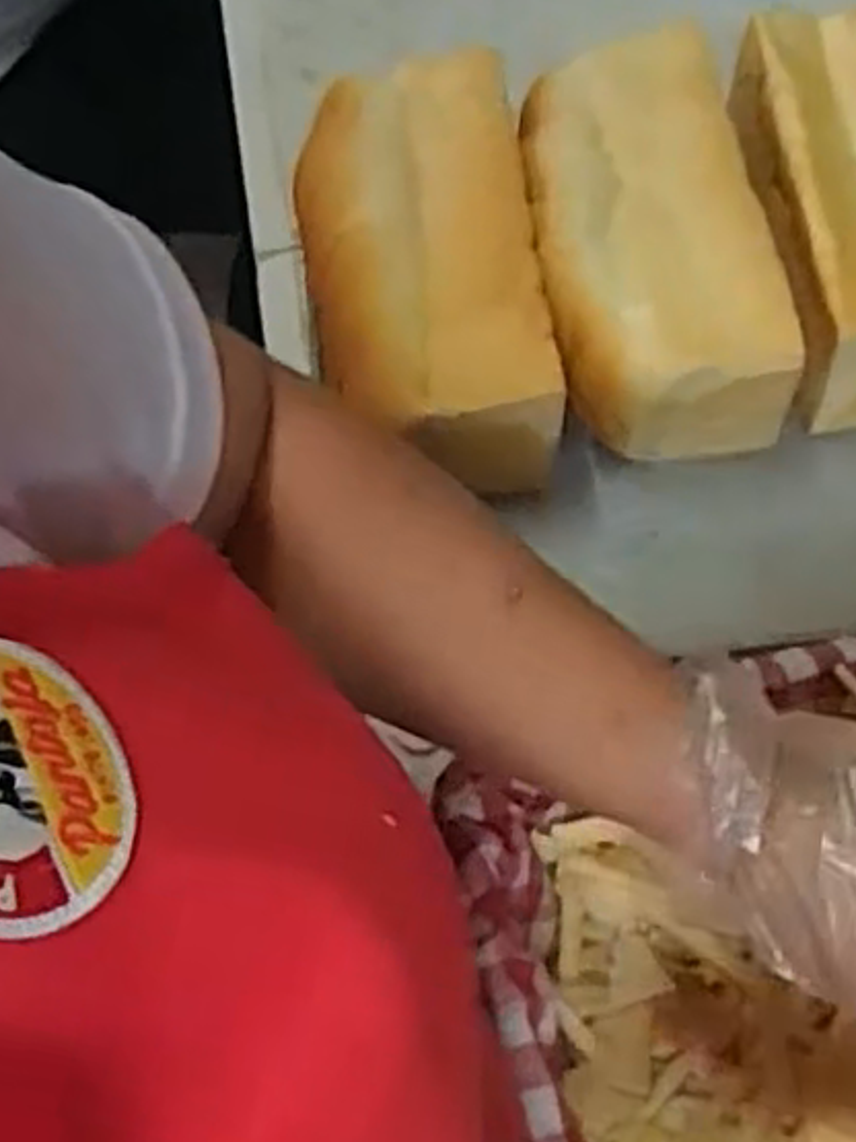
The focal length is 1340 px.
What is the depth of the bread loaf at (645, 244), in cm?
67.6
